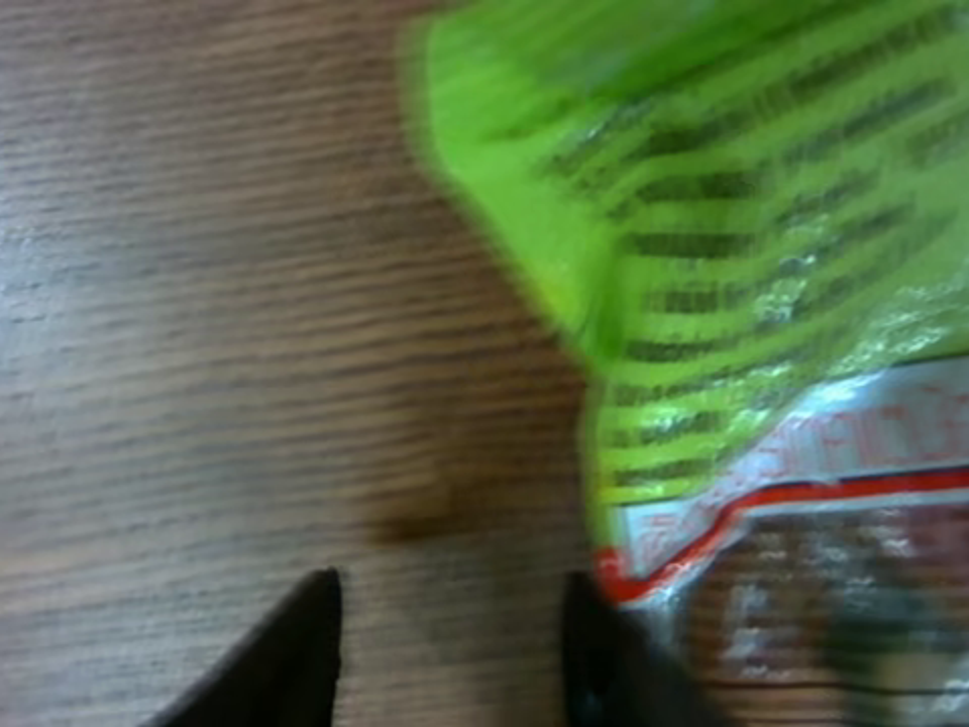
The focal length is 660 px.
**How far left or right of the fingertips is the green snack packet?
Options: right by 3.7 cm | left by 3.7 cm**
right by 3.7 cm

